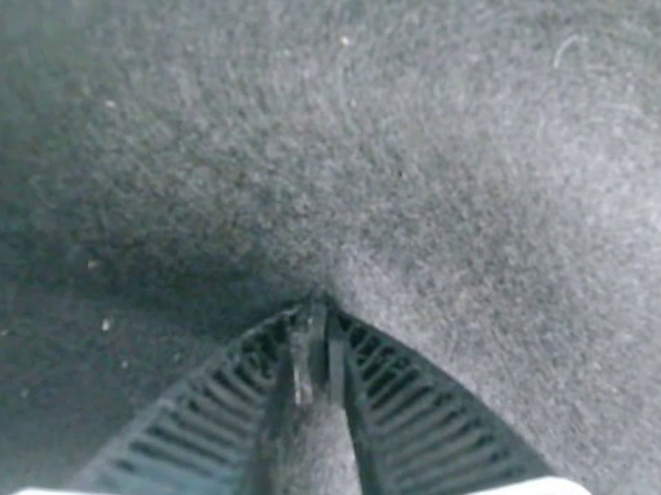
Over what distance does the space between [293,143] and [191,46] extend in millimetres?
27

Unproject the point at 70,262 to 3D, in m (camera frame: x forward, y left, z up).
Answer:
(0.134, 0.054, -0.003)

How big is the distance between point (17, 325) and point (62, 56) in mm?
57

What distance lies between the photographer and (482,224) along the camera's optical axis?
135 millimetres

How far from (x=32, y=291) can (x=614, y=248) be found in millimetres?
123

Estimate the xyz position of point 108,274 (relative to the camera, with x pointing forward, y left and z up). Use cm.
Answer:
(13.5, 4.6, -0.6)

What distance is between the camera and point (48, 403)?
143 mm

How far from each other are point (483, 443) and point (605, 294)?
2.22 inches

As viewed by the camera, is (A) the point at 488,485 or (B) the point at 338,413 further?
(B) the point at 338,413

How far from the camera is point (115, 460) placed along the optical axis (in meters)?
0.10

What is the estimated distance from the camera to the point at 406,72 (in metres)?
0.12

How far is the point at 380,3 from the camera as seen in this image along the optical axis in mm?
119

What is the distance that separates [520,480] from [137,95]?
96mm

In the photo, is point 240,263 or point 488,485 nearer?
point 488,485

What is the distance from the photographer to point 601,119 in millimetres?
128

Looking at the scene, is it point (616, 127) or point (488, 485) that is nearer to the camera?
point (488, 485)

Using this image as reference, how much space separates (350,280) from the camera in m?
0.14

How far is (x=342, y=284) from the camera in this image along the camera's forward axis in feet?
0.45

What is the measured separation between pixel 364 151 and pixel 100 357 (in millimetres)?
72

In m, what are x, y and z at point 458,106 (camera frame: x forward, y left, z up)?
(0.126, -0.026, 0.028)

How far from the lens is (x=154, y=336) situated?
5.48 inches
